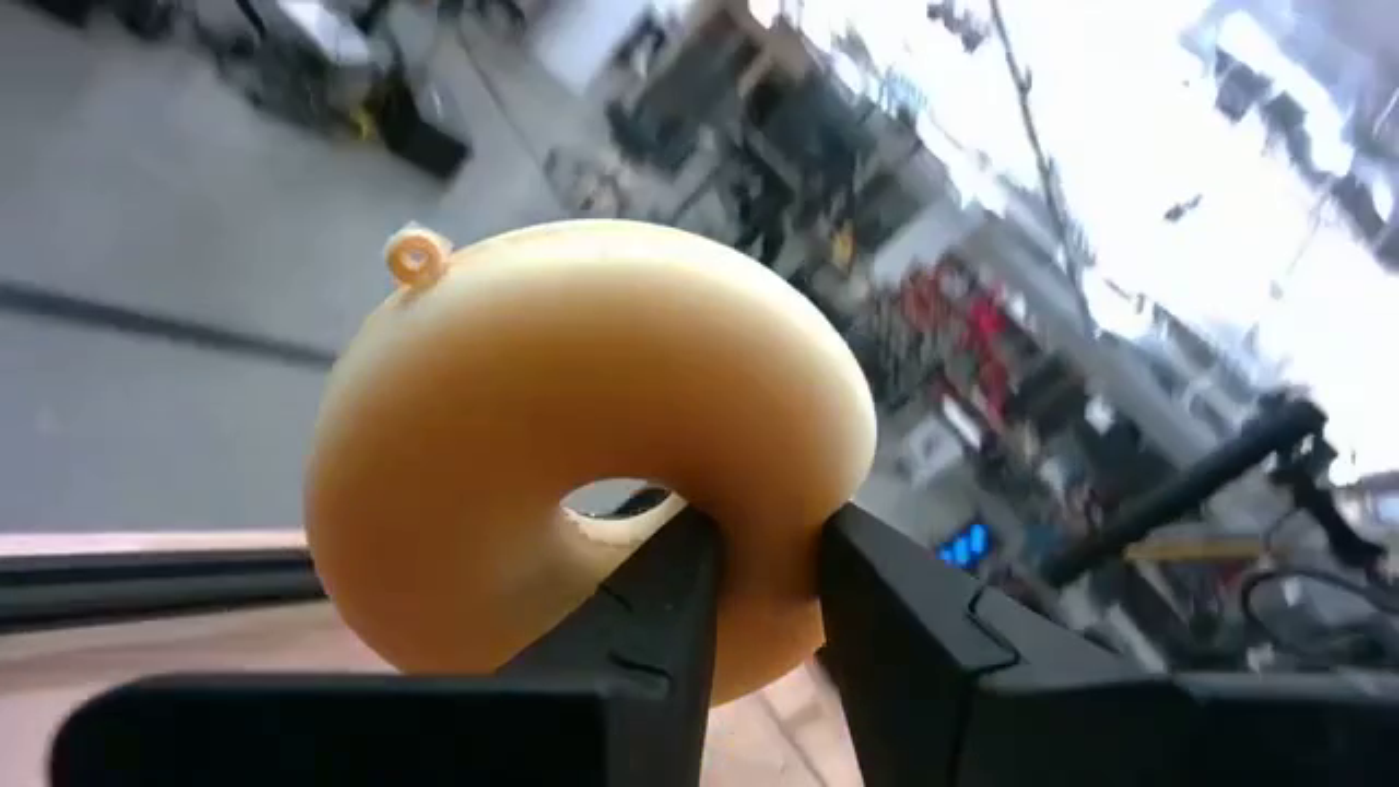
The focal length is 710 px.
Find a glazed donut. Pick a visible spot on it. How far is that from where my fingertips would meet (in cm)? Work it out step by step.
Where the fingertips would meet: pixel (771, 524), depth ≈ 11.0 cm
Glazed donut: pixel (591, 350), depth ≈ 8.6 cm
Forward = object depth − fingertip depth = 8.6 − 11.0 = -2.4 cm
Right of the fingertips ≈ -2.4 cm
Down from the fingertips ≈ -2.5 cm
Distance = √(forward² + right² + down²) = √((-2.4)² + (-2.4)² + (-2.5)²) = 4.2 cm
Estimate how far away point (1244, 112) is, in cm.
314.7
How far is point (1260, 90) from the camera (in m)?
3.092
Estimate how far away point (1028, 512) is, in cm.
377.3
